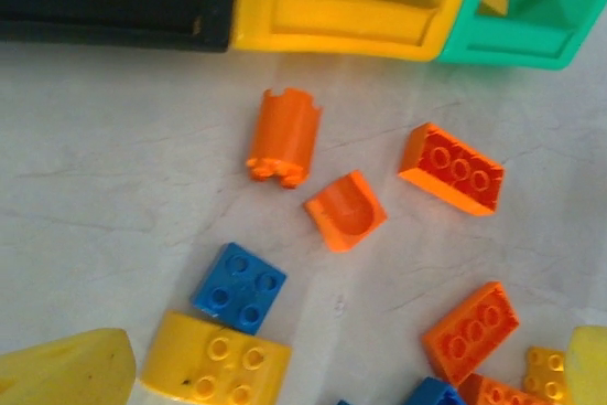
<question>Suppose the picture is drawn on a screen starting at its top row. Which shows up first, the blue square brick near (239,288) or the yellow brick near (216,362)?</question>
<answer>the blue square brick</answer>
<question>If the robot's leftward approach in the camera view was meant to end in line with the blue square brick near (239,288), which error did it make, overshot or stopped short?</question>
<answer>stopped short</answer>
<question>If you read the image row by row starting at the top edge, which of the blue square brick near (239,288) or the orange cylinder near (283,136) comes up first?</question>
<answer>the orange cylinder</answer>
